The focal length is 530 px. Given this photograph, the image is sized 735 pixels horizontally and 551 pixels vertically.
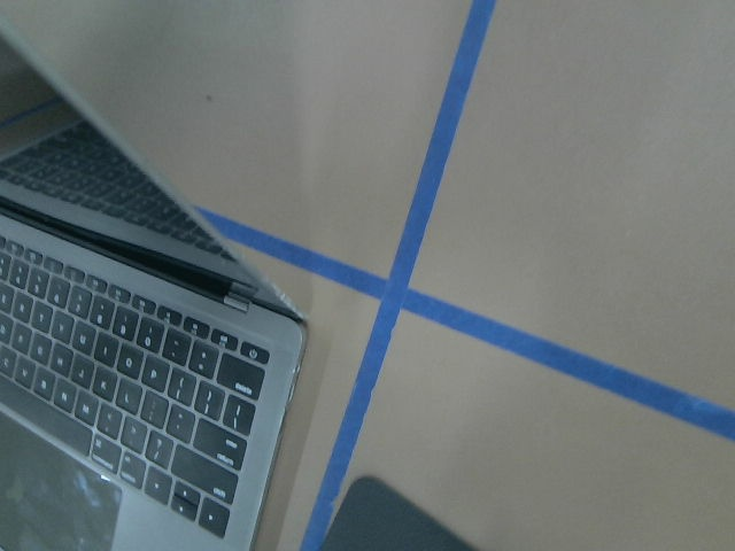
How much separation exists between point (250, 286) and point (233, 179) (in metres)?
0.06

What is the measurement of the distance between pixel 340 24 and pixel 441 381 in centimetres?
17.1

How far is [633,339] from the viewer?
0.658 ft

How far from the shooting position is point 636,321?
20.0cm

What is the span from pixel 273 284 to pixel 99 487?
0.16 meters

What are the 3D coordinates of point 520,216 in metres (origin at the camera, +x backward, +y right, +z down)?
(-0.217, 0.063, -0.024)

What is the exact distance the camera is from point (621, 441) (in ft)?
0.66

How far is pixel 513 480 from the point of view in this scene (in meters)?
0.22

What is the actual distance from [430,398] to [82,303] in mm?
211

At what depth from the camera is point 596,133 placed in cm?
20.5

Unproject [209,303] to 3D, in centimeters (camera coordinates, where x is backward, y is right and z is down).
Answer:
(-27.1, -8.1, 1.5)

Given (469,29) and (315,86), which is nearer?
(469,29)

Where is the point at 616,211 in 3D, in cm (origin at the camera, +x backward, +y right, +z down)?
(-20.3, 9.5, -2.4)

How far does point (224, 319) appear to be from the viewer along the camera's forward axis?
10.50 inches

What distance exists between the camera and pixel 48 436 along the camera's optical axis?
31.7 cm

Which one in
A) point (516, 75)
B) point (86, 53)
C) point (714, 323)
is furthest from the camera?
point (86, 53)

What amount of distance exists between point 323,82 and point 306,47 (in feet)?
0.07

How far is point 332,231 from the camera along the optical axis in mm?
251

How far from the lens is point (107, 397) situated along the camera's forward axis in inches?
11.74

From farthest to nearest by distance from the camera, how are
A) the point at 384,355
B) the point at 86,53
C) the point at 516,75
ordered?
the point at 86,53 > the point at 384,355 > the point at 516,75

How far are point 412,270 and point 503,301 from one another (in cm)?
4.2

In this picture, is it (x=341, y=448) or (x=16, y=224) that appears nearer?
(x=341, y=448)

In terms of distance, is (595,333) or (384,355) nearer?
(595,333)
